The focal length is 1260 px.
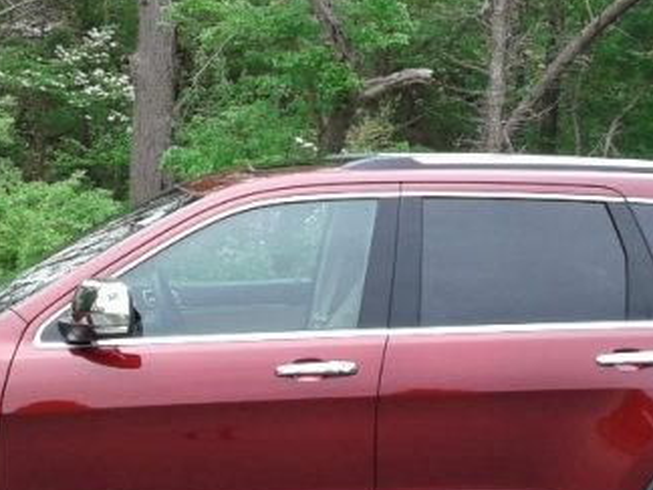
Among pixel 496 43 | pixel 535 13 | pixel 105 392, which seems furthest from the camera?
pixel 535 13

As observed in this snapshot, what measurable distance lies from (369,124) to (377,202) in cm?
1473

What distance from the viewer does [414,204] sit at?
412 cm

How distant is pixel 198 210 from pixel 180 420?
70 centimetres

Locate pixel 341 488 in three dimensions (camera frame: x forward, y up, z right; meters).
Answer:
(3.89, -0.74, 0.05)

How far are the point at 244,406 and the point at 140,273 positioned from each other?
57 cm

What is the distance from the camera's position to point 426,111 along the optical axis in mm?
24671

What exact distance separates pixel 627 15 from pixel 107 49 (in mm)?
10650

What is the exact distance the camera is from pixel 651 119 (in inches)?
1049

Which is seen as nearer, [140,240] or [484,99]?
[140,240]

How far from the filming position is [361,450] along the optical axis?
3883 millimetres

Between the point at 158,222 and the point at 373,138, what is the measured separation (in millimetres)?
14553

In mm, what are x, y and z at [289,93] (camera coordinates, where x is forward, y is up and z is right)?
(17292, 2092, -517)

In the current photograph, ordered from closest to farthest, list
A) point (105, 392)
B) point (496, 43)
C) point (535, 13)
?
point (105, 392) → point (496, 43) → point (535, 13)

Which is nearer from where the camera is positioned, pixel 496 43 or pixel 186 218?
pixel 186 218

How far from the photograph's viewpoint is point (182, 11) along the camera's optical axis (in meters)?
16.7

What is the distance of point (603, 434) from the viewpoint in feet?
12.9

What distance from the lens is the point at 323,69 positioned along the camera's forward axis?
1666 cm

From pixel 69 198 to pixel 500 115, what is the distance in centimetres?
810

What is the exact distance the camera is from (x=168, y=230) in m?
4.08

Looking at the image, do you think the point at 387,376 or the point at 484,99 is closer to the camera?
the point at 387,376

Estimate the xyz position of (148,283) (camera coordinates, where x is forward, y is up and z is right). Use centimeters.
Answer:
(409, -12, -58)

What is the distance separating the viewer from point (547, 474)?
3929mm
